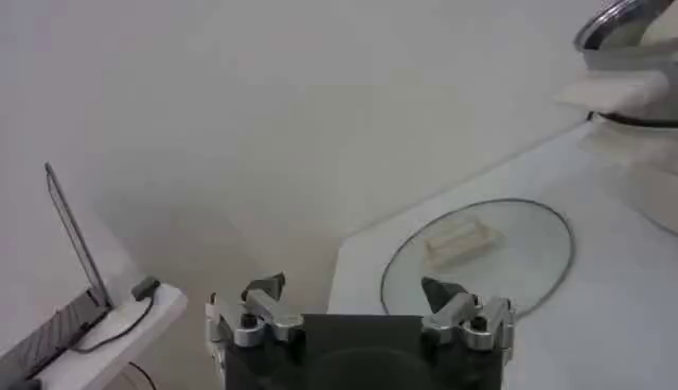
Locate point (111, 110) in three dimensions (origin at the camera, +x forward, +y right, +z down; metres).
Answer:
(0.772, -0.500, -0.189)

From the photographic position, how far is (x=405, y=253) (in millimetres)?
628

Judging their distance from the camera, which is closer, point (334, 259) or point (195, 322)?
point (334, 259)

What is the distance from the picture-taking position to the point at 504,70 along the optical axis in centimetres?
63.1

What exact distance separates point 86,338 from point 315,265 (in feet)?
1.603

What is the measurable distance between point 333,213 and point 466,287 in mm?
392

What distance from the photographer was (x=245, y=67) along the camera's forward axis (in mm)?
693

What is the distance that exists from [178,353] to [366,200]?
2.714 feet

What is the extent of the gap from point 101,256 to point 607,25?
1185mm

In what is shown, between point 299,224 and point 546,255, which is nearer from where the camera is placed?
point 546,255

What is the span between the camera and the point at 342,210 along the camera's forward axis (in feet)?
2.648

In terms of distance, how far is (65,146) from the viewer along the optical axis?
825 mm

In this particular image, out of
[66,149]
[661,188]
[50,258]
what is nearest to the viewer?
[661,188]

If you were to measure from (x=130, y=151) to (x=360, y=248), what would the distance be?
1.895ft

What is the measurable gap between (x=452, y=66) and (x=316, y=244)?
495mm

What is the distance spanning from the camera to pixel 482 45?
619 mm

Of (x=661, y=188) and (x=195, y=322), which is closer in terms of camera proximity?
(x=661, y=188)

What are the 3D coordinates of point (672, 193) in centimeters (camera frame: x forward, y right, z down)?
(33.0, 31.8, -0.2)

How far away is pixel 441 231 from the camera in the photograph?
0.528 metres

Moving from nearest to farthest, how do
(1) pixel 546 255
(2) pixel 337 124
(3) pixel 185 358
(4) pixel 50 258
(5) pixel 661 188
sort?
1. (5) pixel 661 188
2. (1) pixel 546 255
3. (2) pixel 337 124
4. (4) pixel 50 258
5. (3) pixel 185 358

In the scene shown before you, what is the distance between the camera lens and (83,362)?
0.445 meters

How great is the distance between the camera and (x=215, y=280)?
959mm

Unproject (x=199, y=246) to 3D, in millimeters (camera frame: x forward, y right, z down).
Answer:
(912, -358, 133)
